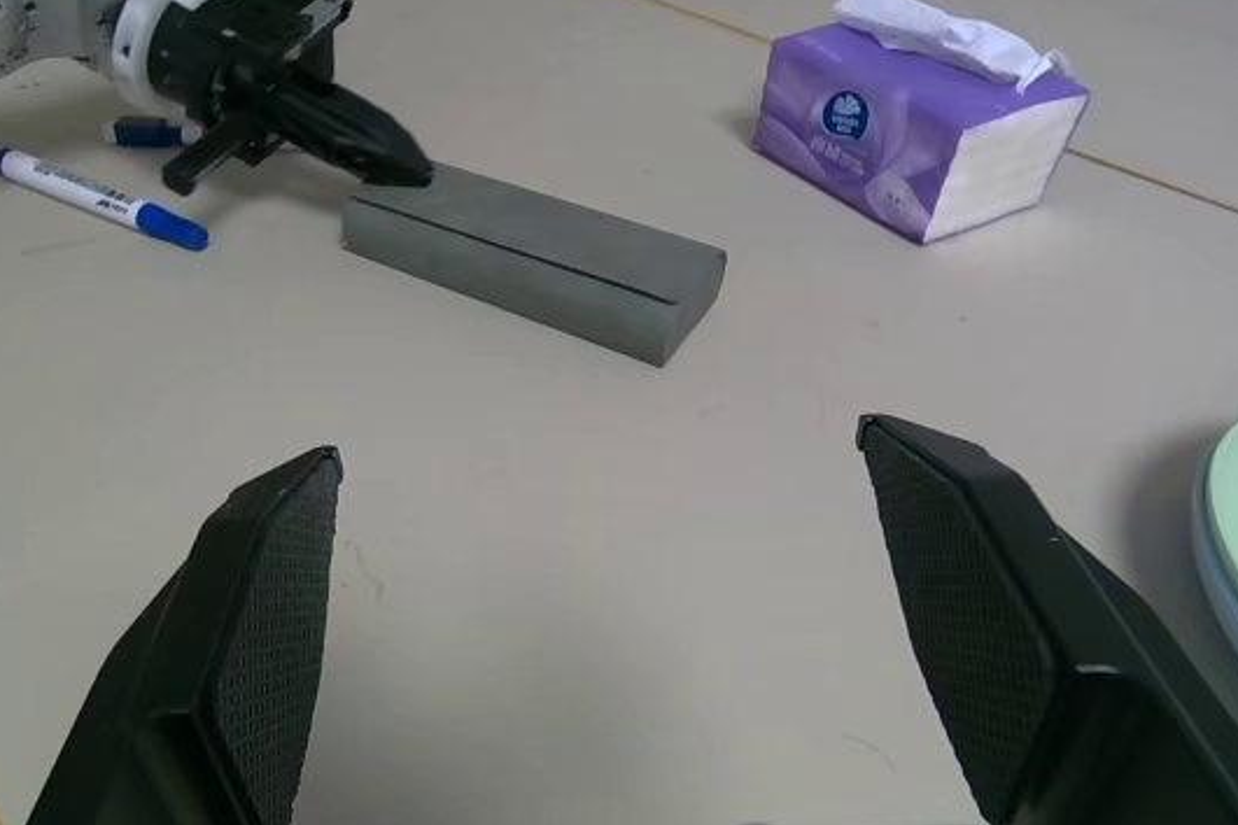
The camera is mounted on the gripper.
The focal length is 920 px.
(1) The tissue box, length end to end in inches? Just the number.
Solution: 5.7
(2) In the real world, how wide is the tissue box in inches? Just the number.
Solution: 3.3
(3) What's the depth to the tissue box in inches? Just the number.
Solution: 15.9
